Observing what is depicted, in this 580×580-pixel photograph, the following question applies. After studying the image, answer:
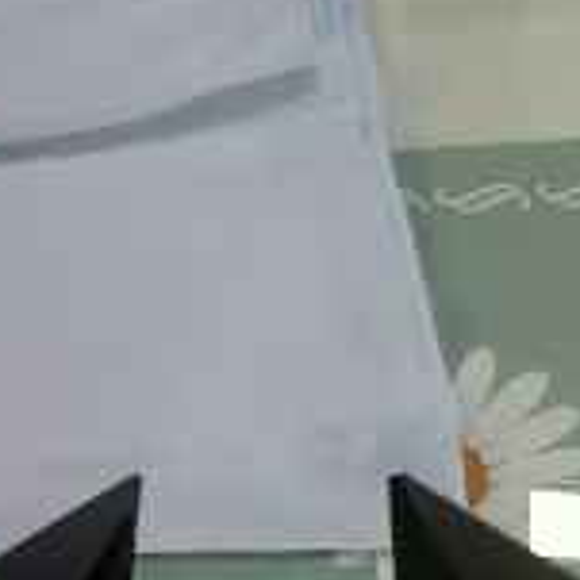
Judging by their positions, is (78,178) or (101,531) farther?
(78,178)

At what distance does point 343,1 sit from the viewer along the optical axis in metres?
0.311

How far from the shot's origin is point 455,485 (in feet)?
1.225

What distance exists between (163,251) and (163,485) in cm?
11.3

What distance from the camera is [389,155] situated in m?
0.330

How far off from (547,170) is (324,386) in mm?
122

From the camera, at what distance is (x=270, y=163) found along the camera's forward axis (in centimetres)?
33.5

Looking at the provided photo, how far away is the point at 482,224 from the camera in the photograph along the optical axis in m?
0.336

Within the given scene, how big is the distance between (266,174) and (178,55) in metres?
0.054

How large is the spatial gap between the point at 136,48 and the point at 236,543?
221 millimetres

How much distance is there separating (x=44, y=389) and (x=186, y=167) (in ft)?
0.402

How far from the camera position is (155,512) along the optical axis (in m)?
0.400

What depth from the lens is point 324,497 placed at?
1.260ft

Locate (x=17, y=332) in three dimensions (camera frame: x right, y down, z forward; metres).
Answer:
(-0.117, 0.018, 0.373)

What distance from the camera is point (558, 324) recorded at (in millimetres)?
346

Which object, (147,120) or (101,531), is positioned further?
(147,120)

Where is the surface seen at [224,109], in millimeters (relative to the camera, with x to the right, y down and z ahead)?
(-24, -67, 329)

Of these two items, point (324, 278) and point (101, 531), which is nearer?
point (101, 531)

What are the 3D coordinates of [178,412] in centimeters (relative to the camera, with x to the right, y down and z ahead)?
(-4.8, 5.4, 37.9)

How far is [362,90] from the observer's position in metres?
0.321
